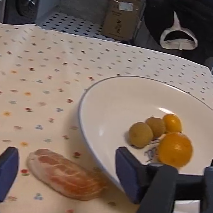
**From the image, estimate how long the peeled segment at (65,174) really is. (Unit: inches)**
2.8 in

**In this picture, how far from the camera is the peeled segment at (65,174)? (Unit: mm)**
211 mm

